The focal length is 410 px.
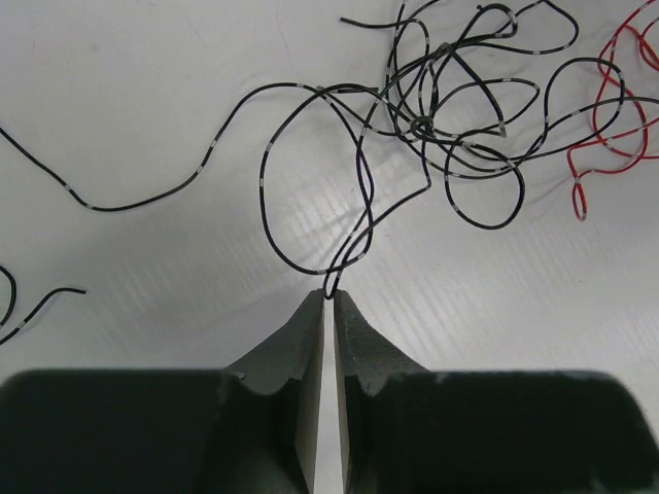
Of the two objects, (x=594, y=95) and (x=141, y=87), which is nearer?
(x=141, y=87)

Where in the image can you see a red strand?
(608, 144)

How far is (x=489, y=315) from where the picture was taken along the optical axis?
187 millimetres

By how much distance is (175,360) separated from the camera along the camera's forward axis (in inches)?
6.69

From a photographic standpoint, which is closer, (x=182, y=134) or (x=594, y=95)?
(x=182, y=134)

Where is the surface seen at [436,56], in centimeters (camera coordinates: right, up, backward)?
(5.3, 9.1, -18.0)

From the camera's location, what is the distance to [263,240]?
173 mm

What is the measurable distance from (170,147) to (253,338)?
87 mm

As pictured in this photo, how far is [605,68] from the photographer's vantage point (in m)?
0.190

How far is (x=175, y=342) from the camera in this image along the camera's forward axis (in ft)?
0.557

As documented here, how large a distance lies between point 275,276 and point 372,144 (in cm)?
7.2

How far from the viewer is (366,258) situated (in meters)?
0.178

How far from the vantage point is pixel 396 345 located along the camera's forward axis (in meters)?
0.182

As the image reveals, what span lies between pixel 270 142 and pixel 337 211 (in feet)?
0.135

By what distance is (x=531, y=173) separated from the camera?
0.613 ft

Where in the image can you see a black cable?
[355,221]

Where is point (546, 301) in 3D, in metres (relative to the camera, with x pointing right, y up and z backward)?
(0.110, -0.022, -0.190)
